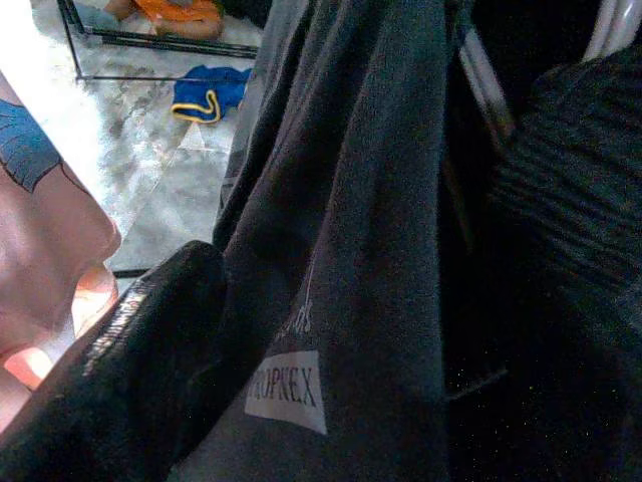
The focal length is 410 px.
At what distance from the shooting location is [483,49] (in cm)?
9.9

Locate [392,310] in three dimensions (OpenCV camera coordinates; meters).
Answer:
(0.013, 0.013, 0.074)

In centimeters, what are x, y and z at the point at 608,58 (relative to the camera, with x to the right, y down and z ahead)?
(5.2, -3.2, 7.4)

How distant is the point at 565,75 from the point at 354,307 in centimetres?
6.2

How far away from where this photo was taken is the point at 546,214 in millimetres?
80

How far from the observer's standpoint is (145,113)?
101.7cm

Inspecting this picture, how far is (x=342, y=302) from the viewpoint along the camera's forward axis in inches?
3.12

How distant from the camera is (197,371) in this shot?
0.082 metres

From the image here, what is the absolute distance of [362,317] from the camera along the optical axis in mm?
77

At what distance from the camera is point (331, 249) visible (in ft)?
0.270

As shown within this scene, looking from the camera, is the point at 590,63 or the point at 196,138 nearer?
the point at 590,63

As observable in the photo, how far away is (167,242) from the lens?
84.2 cm

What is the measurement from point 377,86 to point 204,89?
109.2 centimetres

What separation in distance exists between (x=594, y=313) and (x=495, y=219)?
3.0cm

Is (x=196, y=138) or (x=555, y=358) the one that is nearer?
(x=555, y=358)

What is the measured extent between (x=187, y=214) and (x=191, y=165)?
14.2 cm

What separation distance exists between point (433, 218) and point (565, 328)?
0.098ft

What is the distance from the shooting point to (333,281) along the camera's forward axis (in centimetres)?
8.1

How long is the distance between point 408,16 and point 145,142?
1006 mm

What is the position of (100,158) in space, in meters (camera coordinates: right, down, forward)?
(-0.502, -0.179, 0.916)

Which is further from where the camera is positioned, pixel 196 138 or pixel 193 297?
pixel 196 138
